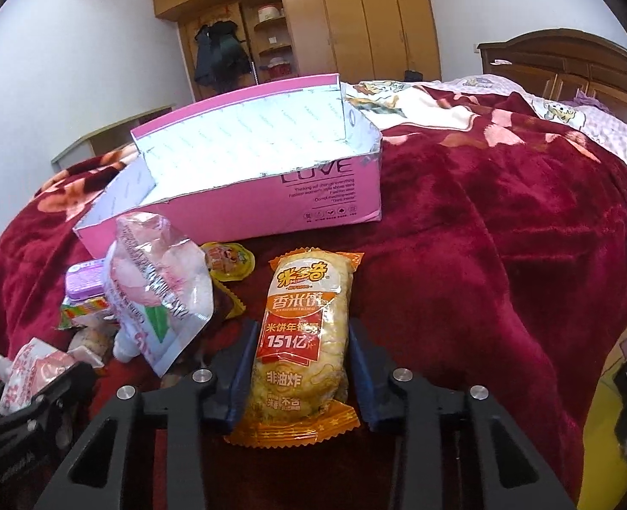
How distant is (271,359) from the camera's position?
94 mm

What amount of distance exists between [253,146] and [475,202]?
25.4cm

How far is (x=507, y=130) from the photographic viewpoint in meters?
0.252

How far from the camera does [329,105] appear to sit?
26.1cm

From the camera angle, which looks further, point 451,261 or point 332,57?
point 332,57

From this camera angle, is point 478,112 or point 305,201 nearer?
point 305,201

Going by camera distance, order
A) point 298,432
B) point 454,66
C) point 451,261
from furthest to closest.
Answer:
point 454,66 → point 451,261 → point 298,432

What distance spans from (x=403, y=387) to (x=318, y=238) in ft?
0.429

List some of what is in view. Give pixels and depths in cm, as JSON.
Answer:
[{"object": "orange rice-cracker packet", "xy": [302, 343], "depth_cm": 9.7}, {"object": "pink cardboard box", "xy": [261, 193], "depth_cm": 16.0}]

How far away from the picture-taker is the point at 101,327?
0.460 ft

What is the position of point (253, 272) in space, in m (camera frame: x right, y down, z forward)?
(-0.041, 0.012, 0.178)

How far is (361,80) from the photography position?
235.5cm

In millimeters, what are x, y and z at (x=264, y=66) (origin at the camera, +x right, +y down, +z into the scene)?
(-571, -2296, 2563)

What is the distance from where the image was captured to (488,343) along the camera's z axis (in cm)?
8.9

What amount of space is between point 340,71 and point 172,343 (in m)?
2.998

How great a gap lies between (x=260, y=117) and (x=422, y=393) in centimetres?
30.3

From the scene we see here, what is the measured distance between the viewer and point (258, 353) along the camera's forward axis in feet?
0.324

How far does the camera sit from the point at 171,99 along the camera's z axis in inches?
91.08
